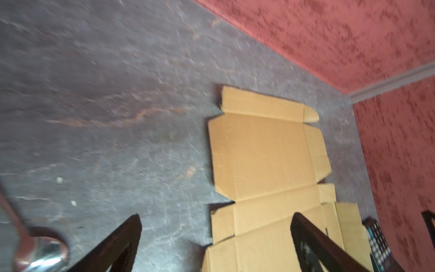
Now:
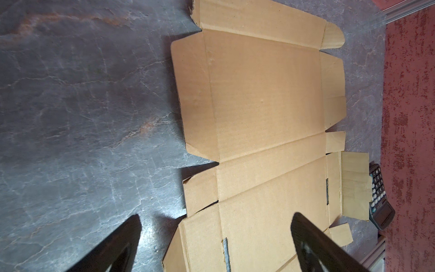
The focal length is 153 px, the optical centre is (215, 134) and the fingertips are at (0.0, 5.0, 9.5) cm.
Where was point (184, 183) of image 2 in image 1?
[211, 214]
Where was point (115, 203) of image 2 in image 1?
[166, 225]
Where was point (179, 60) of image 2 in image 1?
[212, 130]
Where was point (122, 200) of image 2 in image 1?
[170, 224]
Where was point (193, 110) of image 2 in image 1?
[219, 162]
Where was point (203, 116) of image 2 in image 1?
[225, 166]
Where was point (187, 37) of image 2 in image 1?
[216, 117]
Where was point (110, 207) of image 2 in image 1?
[162, 228]
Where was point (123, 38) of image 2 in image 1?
[182, 119]
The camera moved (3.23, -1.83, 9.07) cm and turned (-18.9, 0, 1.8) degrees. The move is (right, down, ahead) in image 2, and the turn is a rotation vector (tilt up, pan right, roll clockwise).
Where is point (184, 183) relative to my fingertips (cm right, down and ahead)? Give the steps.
In image 1: (211, 214)
Lens distortion: small
Corrected for the turn = (211, 214) rotated by (18.9, 0, -1.8) degrees = (213, 158)
Shift in x = 213 − 184 = 29 px
Pixels from centre = 213 − 215 = -2 px
Depth = (focal length × move right − pixels from centre × move ahead) ÷ shift = (153 × 3.23 − (-2) × 9.07) ÷ 29 = (494.19 − (-18.14)) ÷ 29 = 512.33 ÷ 29 = 17.7 cm
Right of the camera ≈ -3.7 cm
Down from the camera ≈ 5.2 cm
From the fingertips = (right, down, depth) − fingertips = (-3.7, 5.2, 17.7) − (0.0, 5.0, 9.5) = (-3.7, 0.2, 8.2) cm
Between the fingers? no
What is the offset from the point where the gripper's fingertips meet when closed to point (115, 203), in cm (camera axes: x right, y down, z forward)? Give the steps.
In image 1: (166, 225)
Lens distortion: small
Corrected for the turn = (166, 225) rotated by (18.9, 0, -1.8) degrees = (174, 167)
Shift in x = 174 − 115 = 59 px
Pixels from centre = 174 − 215 = -41 px
Depth = (focal length × move right − pixels from centre × move ahead) ÷ shift = (153 × 3.23 − (-41) × 9.07) ÷ 59 = (494.19 − (-371.87)) ÷ 59 = 866.06 ÷ 59 = 14.7 cm
Right of the camera ≈ -9.6 cm
Down from the camera ≈ 6.2 cm
From the fingertips = (right, down, depth) − fingertips = (-9.6, 6.2, 14.7) − (0.0, 5.0, 9.5) = (-9.6, 1.2, 5.2) cm
Between the fingers? no
